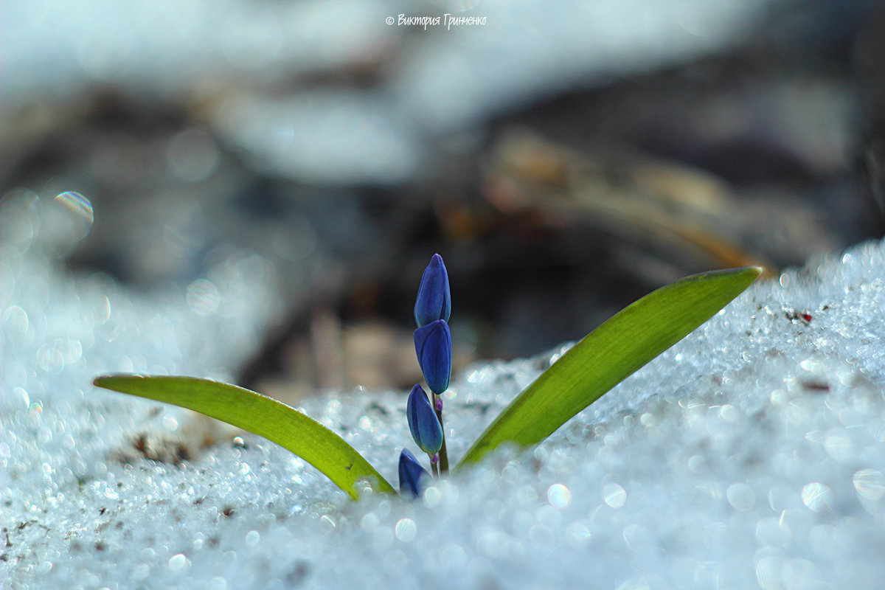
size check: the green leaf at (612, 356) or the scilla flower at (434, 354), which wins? the green leaf
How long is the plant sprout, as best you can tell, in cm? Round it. ~11cm
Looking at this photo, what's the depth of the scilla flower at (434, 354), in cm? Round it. ~16cm
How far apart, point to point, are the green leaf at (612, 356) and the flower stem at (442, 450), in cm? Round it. ~3cm
